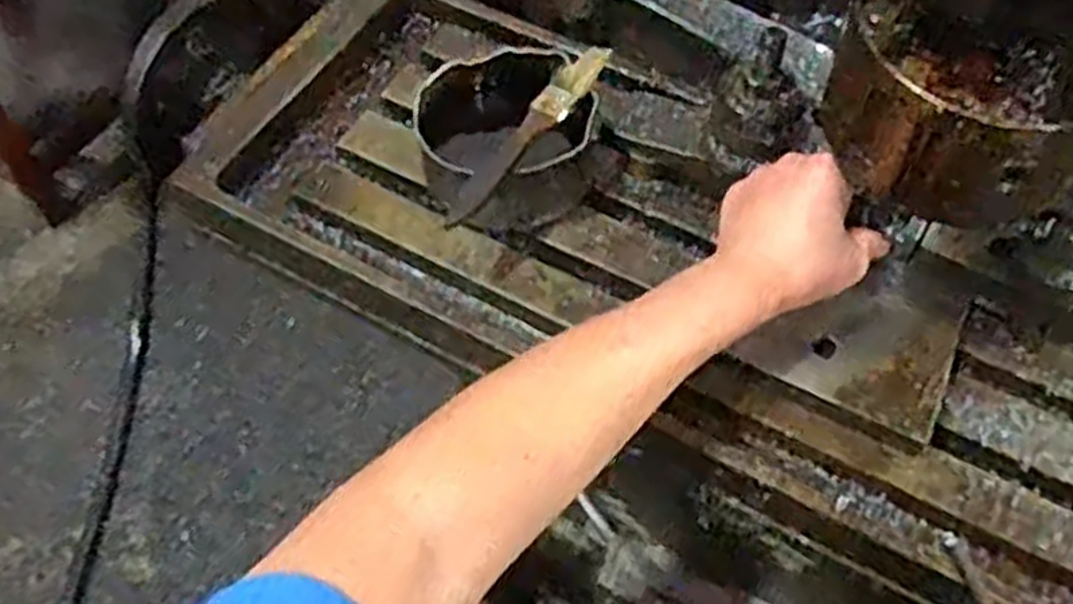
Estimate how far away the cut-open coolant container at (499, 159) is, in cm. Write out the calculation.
Opposite edges: (413, 126), (591, 126)
True size across the view ≈ 11.0 cm
Size in the image = 591 - 413 = 178 px
Focal length ≈ 940 px
Distance = focal length · true size / size in the image = 940 · 11.0 / 178 = 58.1 cm
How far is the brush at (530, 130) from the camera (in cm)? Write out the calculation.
Opposite edges: (601, 48), (447, 227)
True size across the view ≈ 13.7 cm
Size in the image = √((601 - 447)² + (227 - 48)²) = 236 px
Distance = focal length · true size / size in the image = 940 · 13.7 / 236 = 54.6 cm
